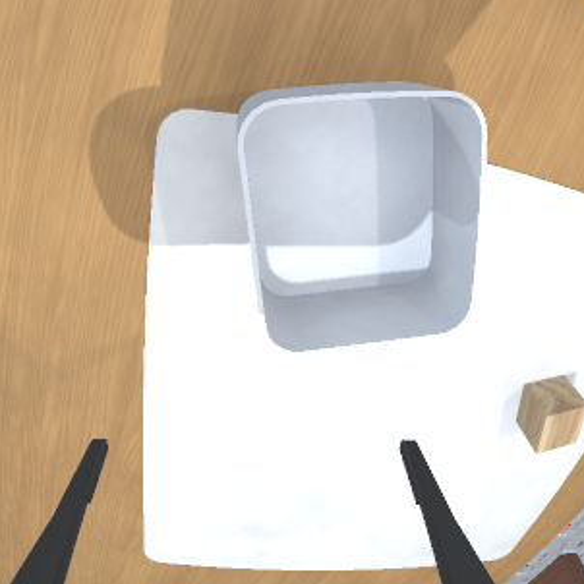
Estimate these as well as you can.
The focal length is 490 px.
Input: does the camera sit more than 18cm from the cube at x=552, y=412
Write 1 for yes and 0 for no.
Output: 1
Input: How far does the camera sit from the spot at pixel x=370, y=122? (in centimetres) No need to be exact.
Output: Approximately 23cm.
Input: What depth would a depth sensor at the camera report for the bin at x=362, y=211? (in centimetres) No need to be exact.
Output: Approximately 25cm.
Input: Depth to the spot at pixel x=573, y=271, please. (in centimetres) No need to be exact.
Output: Approximately 28cm.
